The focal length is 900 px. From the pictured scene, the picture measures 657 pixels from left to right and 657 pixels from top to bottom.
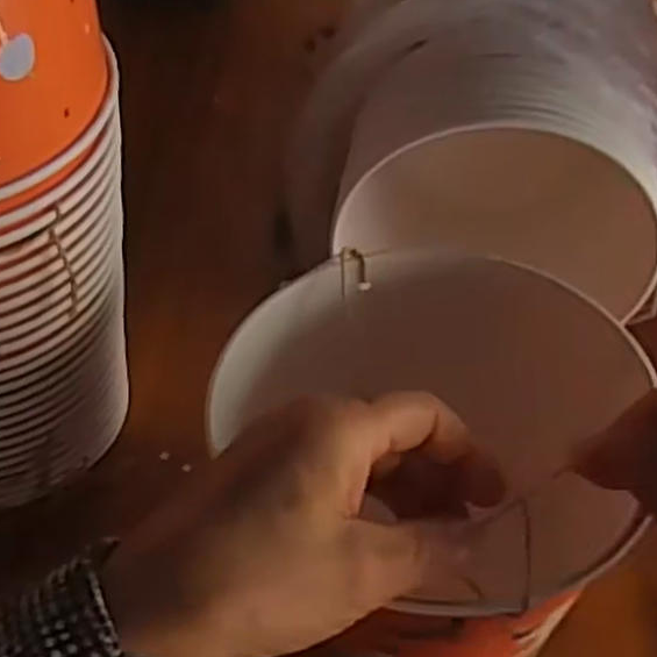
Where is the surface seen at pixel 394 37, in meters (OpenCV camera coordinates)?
(0.034, -0.163, 0.527)

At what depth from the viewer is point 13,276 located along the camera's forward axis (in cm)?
34.6

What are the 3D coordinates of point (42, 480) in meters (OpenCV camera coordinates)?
(-0.144, 0.077, 0.436)

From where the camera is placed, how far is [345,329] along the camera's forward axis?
39.5cm

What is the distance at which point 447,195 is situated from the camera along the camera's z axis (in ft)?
1.957

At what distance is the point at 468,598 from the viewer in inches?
11.83

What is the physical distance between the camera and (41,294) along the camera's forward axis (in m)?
0.360

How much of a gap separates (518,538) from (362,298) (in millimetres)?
135

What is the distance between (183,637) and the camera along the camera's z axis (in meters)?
0.232

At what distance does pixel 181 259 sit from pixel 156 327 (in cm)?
6.4

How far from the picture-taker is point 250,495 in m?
0.247

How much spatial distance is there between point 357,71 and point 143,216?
0.606ft

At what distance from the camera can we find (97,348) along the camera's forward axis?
431mm

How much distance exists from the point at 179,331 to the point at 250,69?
30.3 cm

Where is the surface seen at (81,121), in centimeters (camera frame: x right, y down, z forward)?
(-9.5, -8.0, 33.8)

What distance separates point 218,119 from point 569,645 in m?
0.458

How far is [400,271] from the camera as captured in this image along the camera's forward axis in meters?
0.401
